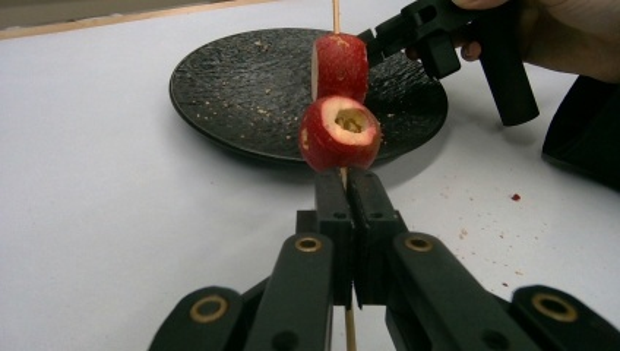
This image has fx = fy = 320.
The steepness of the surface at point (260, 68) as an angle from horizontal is 6 deg.
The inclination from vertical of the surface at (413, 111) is 72 deg.
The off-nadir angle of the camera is 47 deg.
